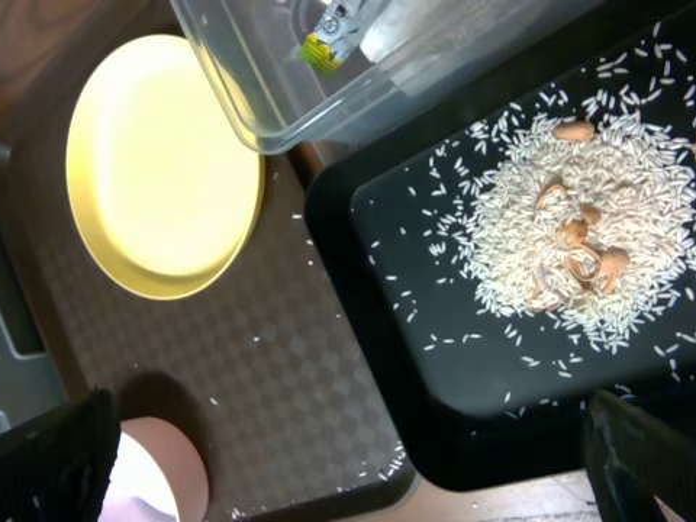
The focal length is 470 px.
1. Need to know if the spot at <179, 55> is further from the camera than the spot at <19, 347>. Write 1 for yes and 0 for no.
0
2. Need to know if the spot at <16, 176> is further from the camera than the spot at <345, 34>. Write 1 for yes and 0 for no.
1
3. Need to know if the spot at <6, 168> is further from the camera than the spot at <261, 470>. Write 1 for yes and 0 for no.
1
4. What's the z-distance of the spot at <79, 326> from the camera?
41.4cm.
5. Between the spot at <79, 326> and the spot at <345, 34>, how far is it?
34.4cm.
6. Please estimate how far the spot at <6, 168> lies from the spot at <16, 176>.
1.5cm.
7. Measure how far the spot at <19, 347> and the spot at <261, 470> are from each other.
24.7cm.
